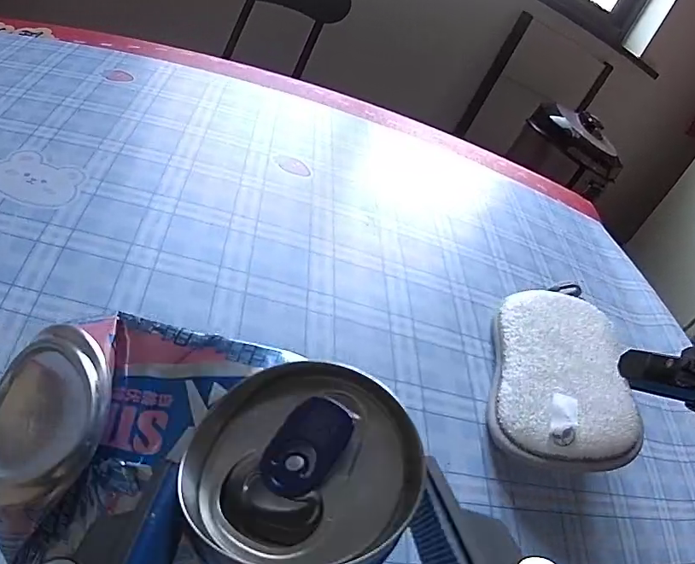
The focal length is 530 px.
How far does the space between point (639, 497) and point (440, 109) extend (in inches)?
52.54

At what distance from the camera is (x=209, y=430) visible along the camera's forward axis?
107 millimetres

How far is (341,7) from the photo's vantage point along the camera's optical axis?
991 mm

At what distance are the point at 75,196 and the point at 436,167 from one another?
0.332m

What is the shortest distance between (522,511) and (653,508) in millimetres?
130

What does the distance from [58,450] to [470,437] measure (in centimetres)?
21.9

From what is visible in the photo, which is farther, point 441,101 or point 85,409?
point 441,101

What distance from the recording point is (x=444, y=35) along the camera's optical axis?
1.288m

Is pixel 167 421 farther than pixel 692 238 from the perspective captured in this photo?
No

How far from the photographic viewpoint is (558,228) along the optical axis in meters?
0.525

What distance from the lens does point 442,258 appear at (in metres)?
0.386

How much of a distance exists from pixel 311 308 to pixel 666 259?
1.709 meters

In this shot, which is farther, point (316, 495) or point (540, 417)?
point (540, 417)

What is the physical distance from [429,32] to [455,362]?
3.981ft

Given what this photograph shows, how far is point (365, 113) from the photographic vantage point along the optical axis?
1.730 ft

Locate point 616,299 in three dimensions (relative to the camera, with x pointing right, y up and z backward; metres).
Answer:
(0.267, -0.010, -0.475)

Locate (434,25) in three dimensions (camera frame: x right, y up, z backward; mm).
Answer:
(238, 681, -1263)

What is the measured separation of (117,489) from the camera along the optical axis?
11.3cm

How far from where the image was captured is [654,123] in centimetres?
155.2

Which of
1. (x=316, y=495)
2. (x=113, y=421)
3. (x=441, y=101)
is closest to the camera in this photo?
(x=316, y=495)

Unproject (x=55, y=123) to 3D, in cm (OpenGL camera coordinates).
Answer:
(-20.7, 12.2, -32.8)

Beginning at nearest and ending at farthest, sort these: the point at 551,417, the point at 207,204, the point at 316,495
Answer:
1. the point at 316,495
2. the point at 551,417
3. the point at 207,204

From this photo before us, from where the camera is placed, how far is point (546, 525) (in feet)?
0.819
